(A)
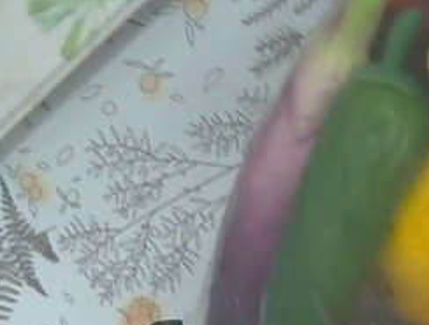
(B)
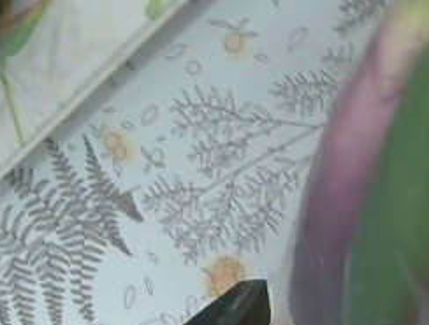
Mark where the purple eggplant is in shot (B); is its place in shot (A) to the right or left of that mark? left
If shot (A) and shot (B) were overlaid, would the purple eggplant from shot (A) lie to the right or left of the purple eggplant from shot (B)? left
